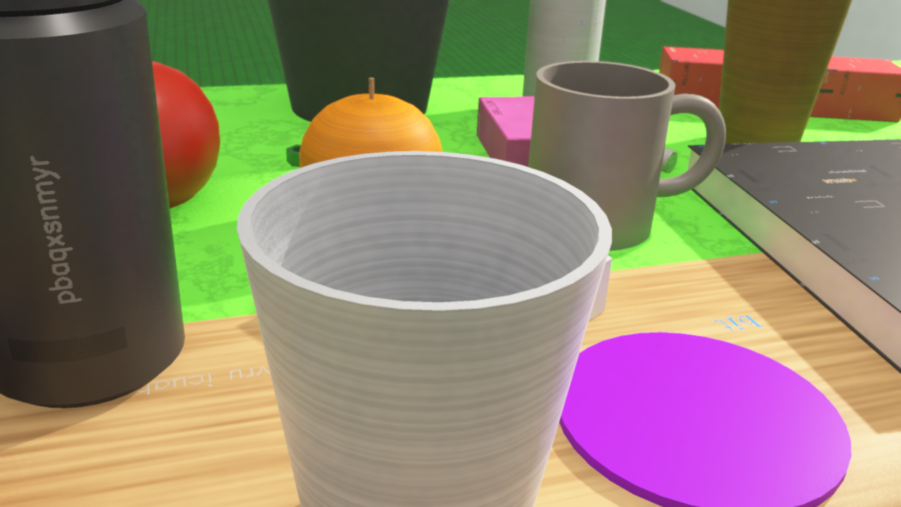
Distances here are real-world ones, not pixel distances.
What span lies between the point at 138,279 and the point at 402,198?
10.4 centimetres

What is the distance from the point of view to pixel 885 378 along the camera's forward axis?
33.6 centimetres

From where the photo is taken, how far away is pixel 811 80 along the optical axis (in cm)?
53.7

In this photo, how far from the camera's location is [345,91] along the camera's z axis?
56.4 cm

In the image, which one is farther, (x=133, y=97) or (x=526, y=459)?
(x=133, y=97)

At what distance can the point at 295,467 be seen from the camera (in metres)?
0.216

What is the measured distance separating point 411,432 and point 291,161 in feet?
1.154

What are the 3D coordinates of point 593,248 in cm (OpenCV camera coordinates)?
(3.5, -0.1, 20.5)

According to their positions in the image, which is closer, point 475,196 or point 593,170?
point 475,196

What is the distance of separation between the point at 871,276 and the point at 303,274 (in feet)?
0.845

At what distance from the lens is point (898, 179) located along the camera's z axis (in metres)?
0.469

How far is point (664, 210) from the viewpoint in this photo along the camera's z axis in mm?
477

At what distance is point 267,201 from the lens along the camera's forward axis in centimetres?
21.3

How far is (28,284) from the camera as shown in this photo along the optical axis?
26.8cm

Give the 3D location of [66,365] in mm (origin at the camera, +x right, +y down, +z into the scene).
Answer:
(-129, 38, 283)

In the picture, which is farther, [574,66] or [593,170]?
[574,66]

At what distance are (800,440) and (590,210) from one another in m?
0.140
